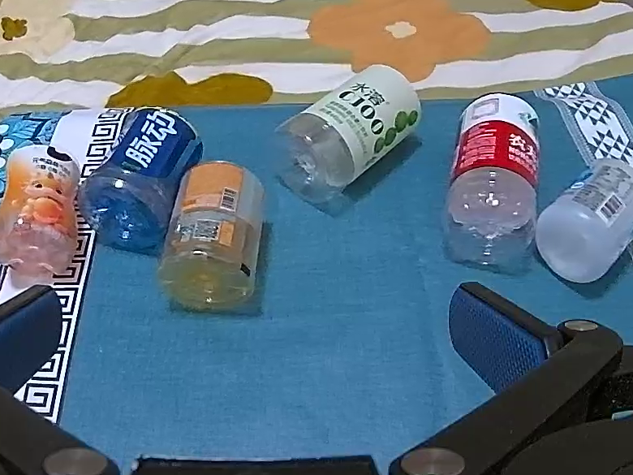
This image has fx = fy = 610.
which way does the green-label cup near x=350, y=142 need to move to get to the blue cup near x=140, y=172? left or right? Left.
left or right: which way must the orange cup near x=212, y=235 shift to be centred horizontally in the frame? Right.
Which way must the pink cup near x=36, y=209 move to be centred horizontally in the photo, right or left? Right.
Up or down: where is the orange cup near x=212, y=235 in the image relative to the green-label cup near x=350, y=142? Down.
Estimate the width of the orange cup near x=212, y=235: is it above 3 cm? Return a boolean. True
